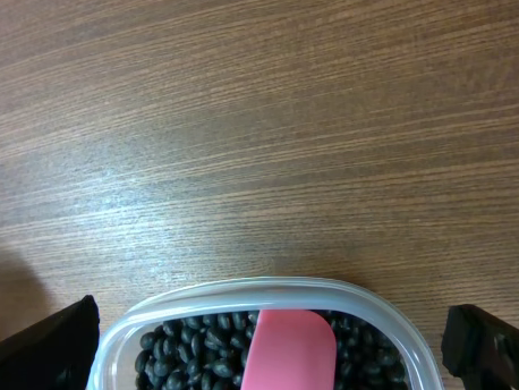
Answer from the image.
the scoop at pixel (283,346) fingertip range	6 cm
